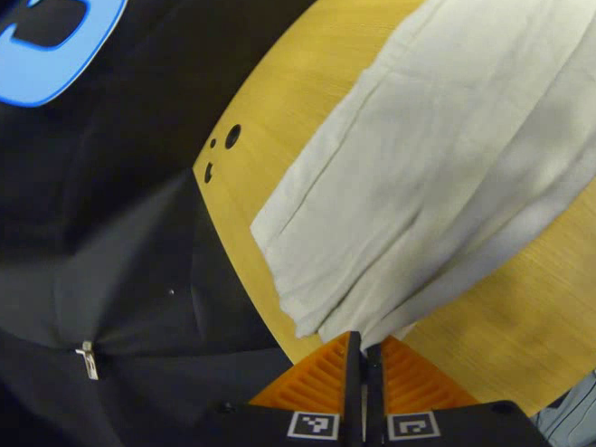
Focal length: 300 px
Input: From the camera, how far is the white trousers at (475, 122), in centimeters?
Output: About 13.8 cm
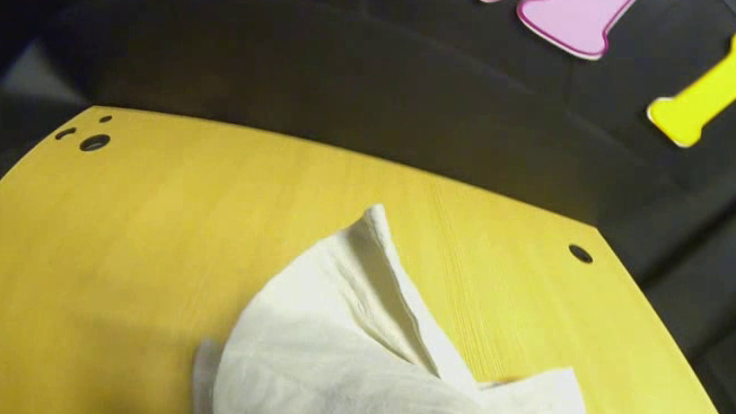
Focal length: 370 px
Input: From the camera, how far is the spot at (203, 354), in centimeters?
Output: About 24.9 cm
